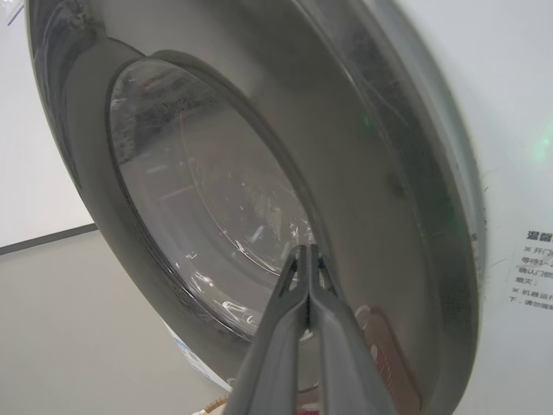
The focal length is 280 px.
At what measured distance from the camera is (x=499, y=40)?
0.403 feet

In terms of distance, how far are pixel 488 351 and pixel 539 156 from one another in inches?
6.14

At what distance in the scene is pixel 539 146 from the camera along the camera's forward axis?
0.421 feet

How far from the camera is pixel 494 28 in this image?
0.12 m

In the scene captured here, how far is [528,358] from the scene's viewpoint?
173 millimetres

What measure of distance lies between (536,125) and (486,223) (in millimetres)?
61

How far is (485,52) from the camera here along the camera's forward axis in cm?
12.8

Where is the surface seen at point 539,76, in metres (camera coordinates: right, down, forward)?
(0.117, -0.059, 0.118)

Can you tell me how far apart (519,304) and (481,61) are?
0.491 ft

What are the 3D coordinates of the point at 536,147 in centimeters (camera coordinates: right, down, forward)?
(12.8, -3.0, 13.0)

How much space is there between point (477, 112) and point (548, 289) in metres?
0.12

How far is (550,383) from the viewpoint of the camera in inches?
6.34

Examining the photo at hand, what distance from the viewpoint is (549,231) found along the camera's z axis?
0.14 meters

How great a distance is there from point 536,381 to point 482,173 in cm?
15.8

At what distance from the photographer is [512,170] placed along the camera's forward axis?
0.14m

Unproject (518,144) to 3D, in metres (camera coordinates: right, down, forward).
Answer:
(0.122, -0.032, 0.135)

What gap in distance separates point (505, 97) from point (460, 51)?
31 mm

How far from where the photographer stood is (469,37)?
130mm
